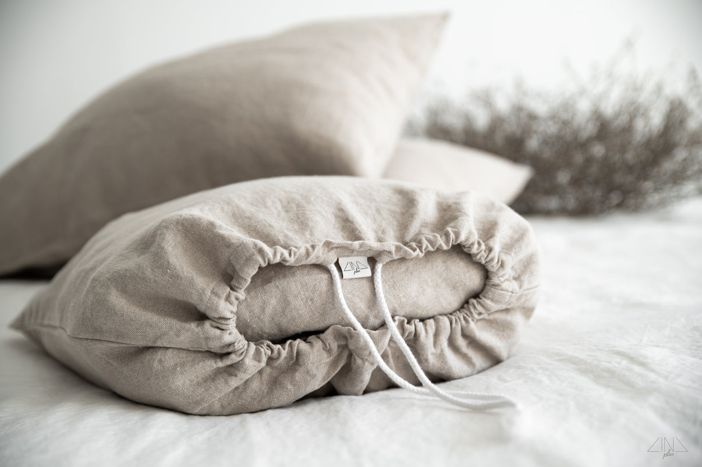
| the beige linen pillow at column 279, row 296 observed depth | 526mm. |
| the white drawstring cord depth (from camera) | 527mm. |
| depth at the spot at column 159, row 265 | 503mm. |
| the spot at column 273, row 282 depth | 529mm. |
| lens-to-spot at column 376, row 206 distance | 588mm. |
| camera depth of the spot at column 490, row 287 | 577mm. |
